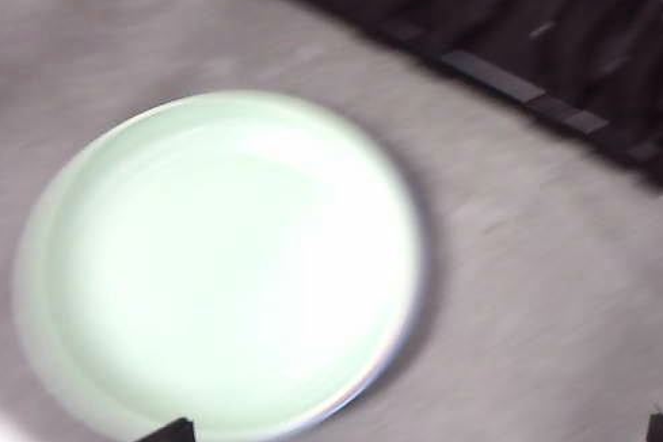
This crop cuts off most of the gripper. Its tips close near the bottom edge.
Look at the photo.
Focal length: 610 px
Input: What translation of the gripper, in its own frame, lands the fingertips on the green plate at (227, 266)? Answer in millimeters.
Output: 114 mm to the left; 46 mm down; 238 mm forward
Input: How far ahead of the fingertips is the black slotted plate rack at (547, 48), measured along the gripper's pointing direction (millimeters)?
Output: ~296 mm
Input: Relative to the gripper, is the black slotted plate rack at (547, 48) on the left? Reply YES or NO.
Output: NO
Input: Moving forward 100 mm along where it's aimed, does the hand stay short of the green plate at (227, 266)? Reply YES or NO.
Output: YES
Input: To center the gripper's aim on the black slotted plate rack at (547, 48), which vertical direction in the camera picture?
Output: Up
